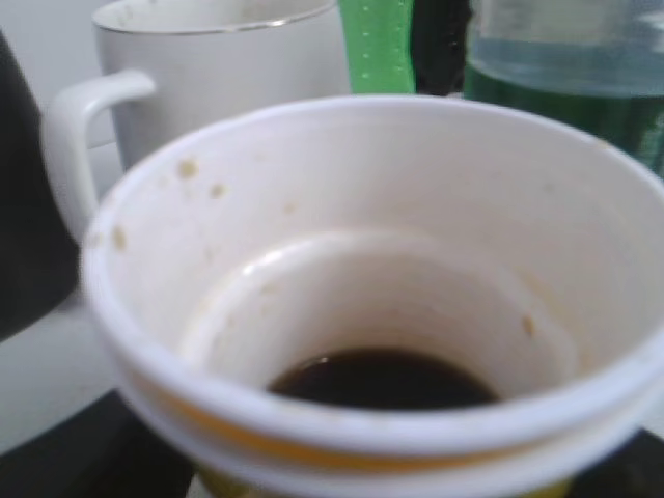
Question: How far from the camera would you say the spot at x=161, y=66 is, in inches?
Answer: 6 inches

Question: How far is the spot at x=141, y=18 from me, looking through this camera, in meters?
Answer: 0.19 meters

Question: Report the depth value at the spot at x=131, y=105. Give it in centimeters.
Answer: 15 centimeters

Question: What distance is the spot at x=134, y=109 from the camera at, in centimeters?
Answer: 15 centimeters

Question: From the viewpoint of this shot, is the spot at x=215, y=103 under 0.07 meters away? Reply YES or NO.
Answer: NO

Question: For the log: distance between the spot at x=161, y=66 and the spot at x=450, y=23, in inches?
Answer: 9 inches

